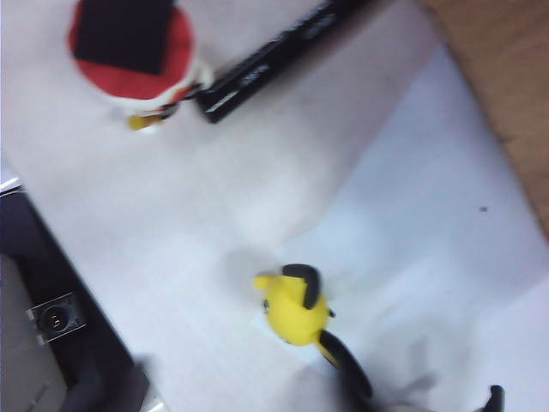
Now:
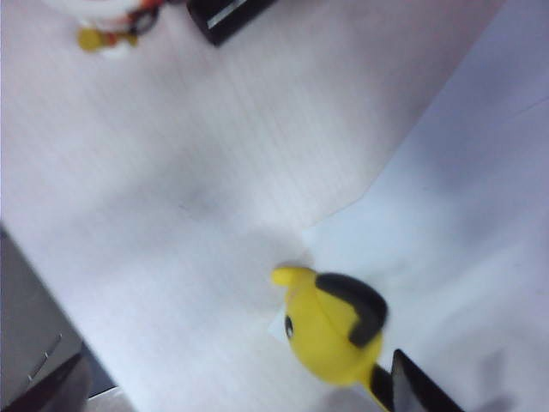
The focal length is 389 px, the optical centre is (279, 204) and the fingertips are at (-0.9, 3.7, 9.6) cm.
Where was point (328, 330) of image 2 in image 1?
[290, 301]
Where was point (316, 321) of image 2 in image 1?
[281, 298]
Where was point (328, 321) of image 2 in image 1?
[289, 295]
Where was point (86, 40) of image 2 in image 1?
[132, 122]
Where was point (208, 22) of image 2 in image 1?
[209, 110]
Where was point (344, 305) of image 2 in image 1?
[299, 280]
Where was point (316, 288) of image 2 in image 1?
[283, 275]
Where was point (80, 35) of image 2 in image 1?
[130, 119]
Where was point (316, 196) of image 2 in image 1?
[284, 224]
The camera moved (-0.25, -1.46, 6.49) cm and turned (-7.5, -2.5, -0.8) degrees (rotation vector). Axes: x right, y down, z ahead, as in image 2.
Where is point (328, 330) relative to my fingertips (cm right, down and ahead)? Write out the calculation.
In image 1: (290, 301)
Lens distortion: small
Without the rotation = (290, 301) rotated by (7.5, 2.5, 0.8) degrees = (306, 249)
Disparity in y = 249 - 330 = -81 px
Pixels from centre = 249 - 204 = 45 px
Depth = (focal length * move down - pixels from centre * move ahead) / disparity = (389 * (-1.46) - 45 * 6.49) / (-81) = (-567.94 - 292.05) / (-81) = -859.99 / (-81) = 10.6 cm
Right of the camera = (x - centre x) * depth / focal length = (328 - 279) * 10.6 / 389 = 1.3 cm
Down from the camera = (y - centre y) * depth / focal length = (330 - 204) * 10.6 / 389 = 3.4 cm
From the fingertips = (right, down, depth) - fingertips = (1.3, 3.4, 10.6) - (-0.9, 3.7, 9.6) = (2.2, -0.3, 1.0) cm
If I closed now, would that point be between the fingertips? maybe
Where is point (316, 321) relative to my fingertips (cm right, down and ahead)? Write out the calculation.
In image 1: (281, 298)
Lens distortion: small
Without the rotation = (281, 298) rotated by (7.5, 2.5, 0.8) degrees = (297, 246)
Disparity in y = 246 - 321 = -75 px
Pixels from centre = 246 - 204 = 42 px
Depth = (focal length * move down - pixels from centre * move ahead) / disparity = (389 * (-1.46) - 42 * 6.49) / (-75) = (-567.94 - 272.58) / (-75) = -840.52 / (-75) = 11.2 cm
Right of the camera = (x - centre x) * depth / focal length = (316 - 279) * 11.2 / 389 = 1.1 cm
Down from the camera = (y - centre y) * depth / focal length = (321 - 204) * 11.2 / 389 = 3.4 cm
From the fingertips = (right, down, depth) - fingertips = (1.1, 3.4, 11.2) - (-0.9, 3.7, 9.6) = (2.0, -0.3, 1.6) cm
If I closed now, would that point be between the fingertips? no
